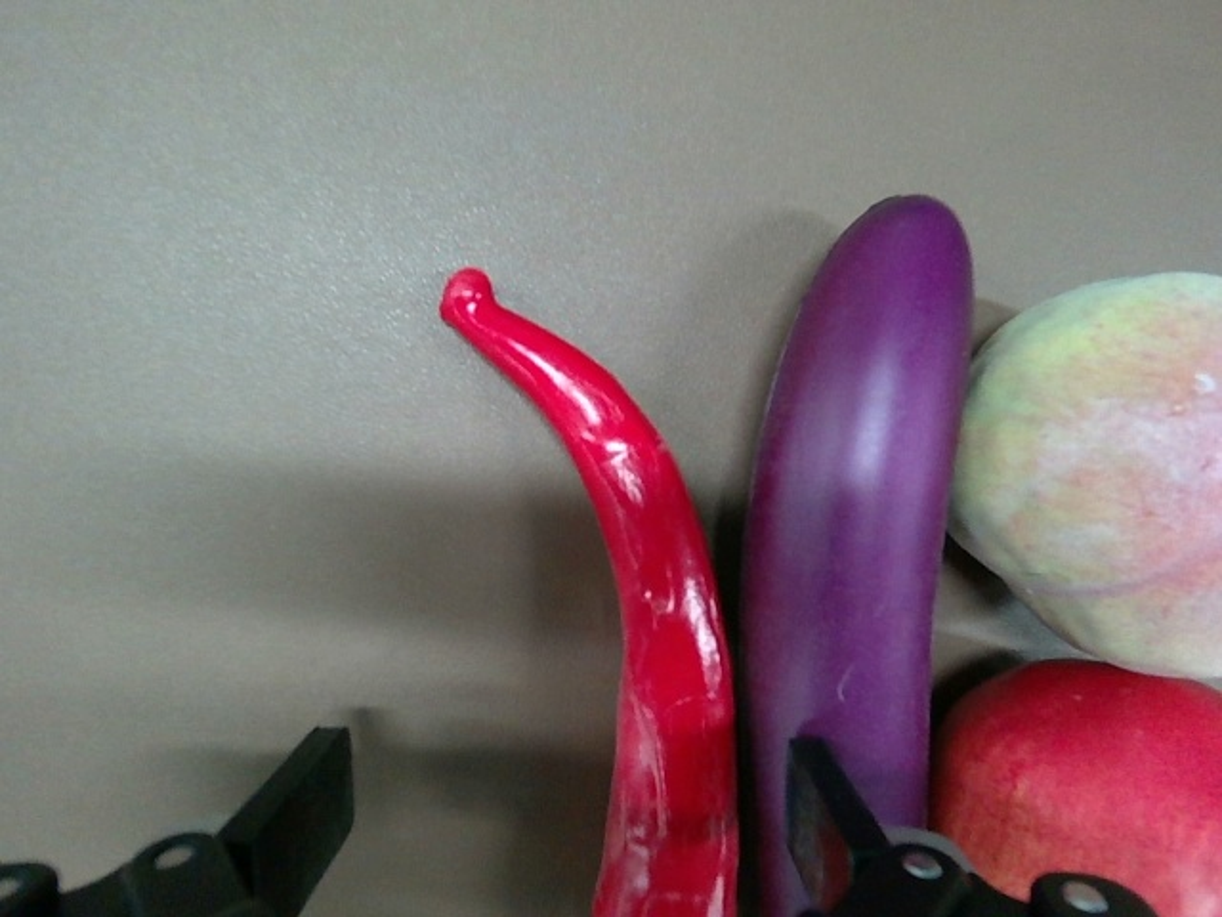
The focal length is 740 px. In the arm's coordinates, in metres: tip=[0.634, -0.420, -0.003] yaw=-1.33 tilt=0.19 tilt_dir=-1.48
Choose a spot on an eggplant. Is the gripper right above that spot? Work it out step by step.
Eggplant: pixel (852, 556)
Where the gripper would land: (567, 735)
Error right in the image ≈ 0.052 m
Error up in the image ≈ 0.046 m
Image right, in the arm's axes = (cos(yaw), sin(yaw)) = (cos(-1.33), sin(-1.33)) = (0.238, -0.971)
Image up, in the arm's axes = (-sin(yaw), cos(yaw)) = (0.971, 0.238)
Move = error right × image right + error up × image up = 0.052 × (0.238, -0.971) + 0.046 × (0.971, 0.238) = (0.057, -0.040) m
New position = tip + move = (0.634, -0.420) + (0.057, -0.040) = (0.691, -0.460) m
Distance to move = √(0.057² + (-0.040)²) = 0.070 m
Lined up (within 0.02 m)? 0.070 ≥ 0.02, so no
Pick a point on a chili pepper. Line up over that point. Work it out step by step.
Chili pepper: pixel (642, 629)
Where the gripper would land: (567, 735)
Error right in the image ≈ 0.014 m
Error up in the image ≈ 0.031 m
Image right, in the arm's axes = (cos(yaw), sin(yaw)) = (cos(-1.33), sin(-1.33)) = (0.238, -0.971)
Image up, in the arm's axes = (-sin(yaw), cos(yaw)) = (0.971, 0.238)
Move = error right × image right + error up × image up = 0.014 × (0.238, -0.971) + 0.031 × (0.971, 0.238) = (0.033, -0.006) m
New position = tip + move = (0.634, -0.420) + (0.033, -0.006) = (0.667, -0.426) m
Distance to move = √(0.033² + (-0.006)²) = 0.034 m
Lined up before moving (within 0.02 m)? 0.034 ≥ 0.02, so no
